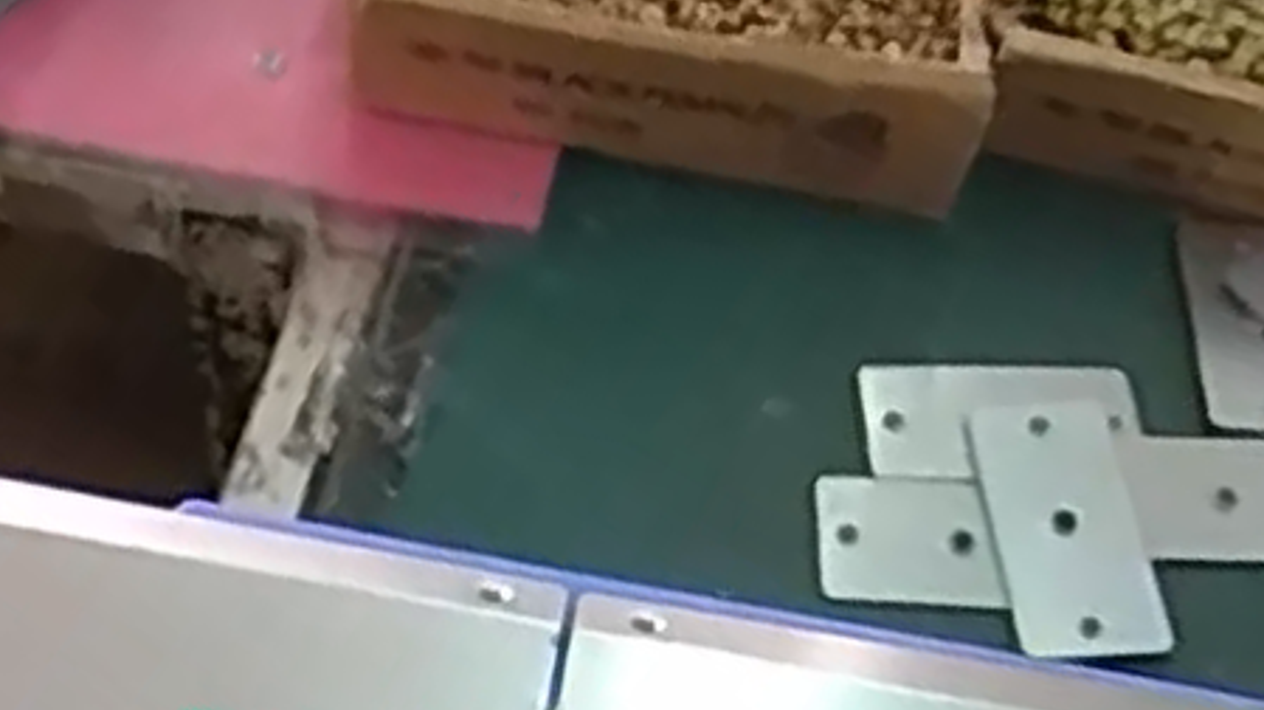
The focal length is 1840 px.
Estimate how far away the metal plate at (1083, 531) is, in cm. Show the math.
Endpoints: (1039, 403), (1104, 661)
Actual size ≈ 6.6 cm
Size in pixels = sqrt((1104 - 1039)^2 + (661 - 403)^2) = 266 px
Distance = focal length * actual size / size in pixels = 1840 * 6.6 / 266 = 45.7 cm
